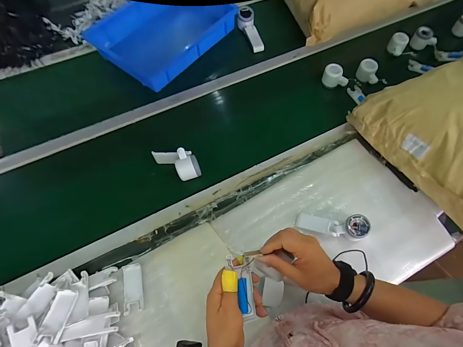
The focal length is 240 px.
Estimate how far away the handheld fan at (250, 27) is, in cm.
84.8
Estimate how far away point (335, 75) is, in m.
0.751
